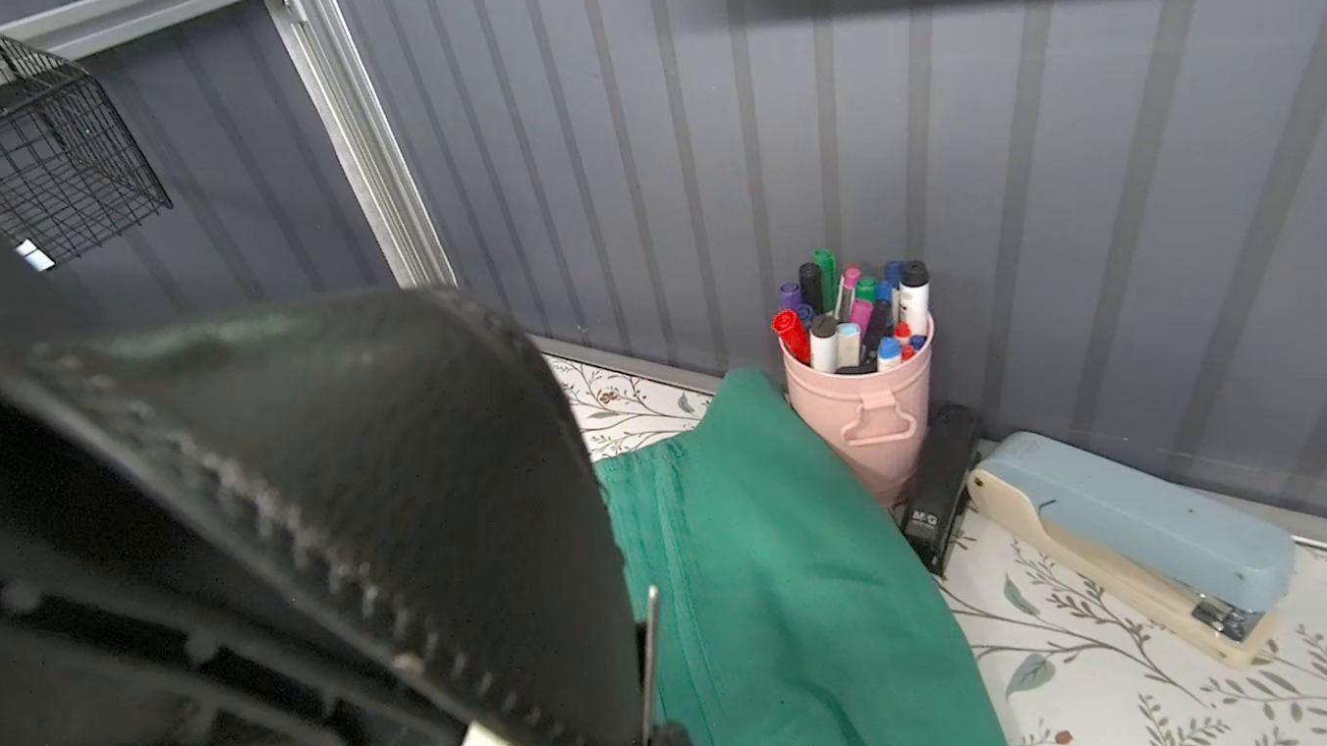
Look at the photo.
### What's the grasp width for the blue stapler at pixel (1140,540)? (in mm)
66 millimetres.

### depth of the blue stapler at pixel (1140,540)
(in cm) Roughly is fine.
35 centimetres.

